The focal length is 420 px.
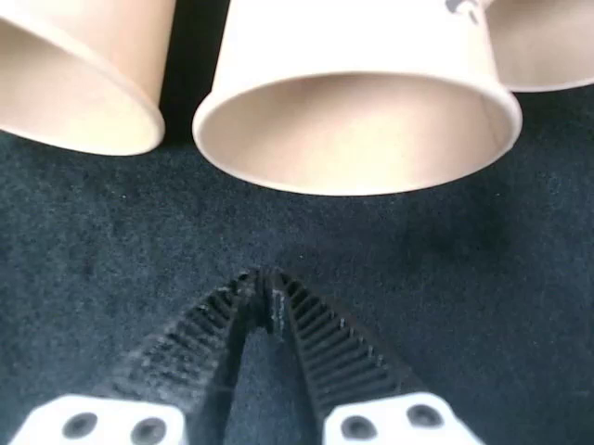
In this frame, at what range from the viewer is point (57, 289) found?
160 millimetres

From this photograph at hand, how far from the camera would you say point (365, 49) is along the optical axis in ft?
0.273

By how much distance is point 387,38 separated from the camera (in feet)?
0.275

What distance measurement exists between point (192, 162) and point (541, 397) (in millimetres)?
170

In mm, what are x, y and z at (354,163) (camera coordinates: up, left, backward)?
(22, -17, -153)

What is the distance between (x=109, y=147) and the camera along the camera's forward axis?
0.495 ft

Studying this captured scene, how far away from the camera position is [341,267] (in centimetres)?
16.8

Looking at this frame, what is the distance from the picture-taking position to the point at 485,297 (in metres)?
0.172

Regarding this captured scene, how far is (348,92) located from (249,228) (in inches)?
2.57

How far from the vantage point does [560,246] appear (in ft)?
0.575

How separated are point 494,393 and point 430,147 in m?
0.102

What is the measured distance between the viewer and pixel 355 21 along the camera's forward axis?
0.085m

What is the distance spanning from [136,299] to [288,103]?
94mm

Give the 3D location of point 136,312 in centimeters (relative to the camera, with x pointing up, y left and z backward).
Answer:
(-3.5, 6.6, -16.1)

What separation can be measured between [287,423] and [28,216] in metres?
0.128

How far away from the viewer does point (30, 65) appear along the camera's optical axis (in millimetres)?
144

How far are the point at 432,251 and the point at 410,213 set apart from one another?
18 millimetres

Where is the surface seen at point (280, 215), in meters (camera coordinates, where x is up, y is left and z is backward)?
(0.003, 0.011, -0.169)
